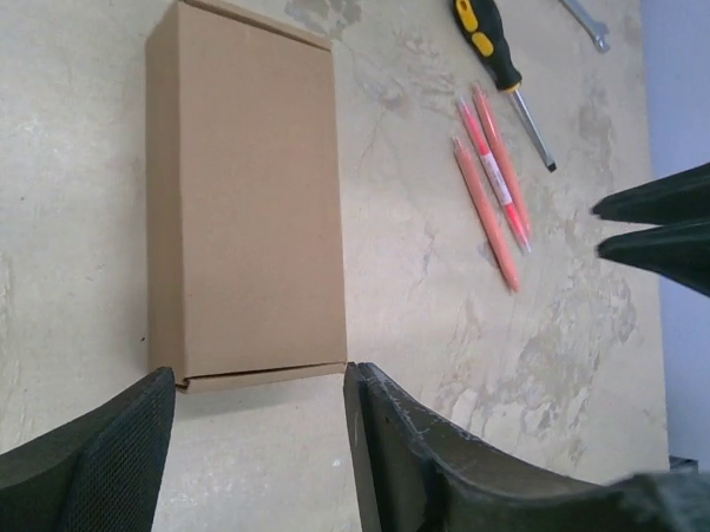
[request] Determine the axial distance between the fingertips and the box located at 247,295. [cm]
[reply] Approximately 7.5 centimeters
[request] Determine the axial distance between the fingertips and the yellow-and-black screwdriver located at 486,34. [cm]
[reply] Approximately 35.5 centimeters
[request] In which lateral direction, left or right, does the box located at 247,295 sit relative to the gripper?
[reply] Left
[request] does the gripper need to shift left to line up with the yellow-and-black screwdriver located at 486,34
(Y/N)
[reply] N
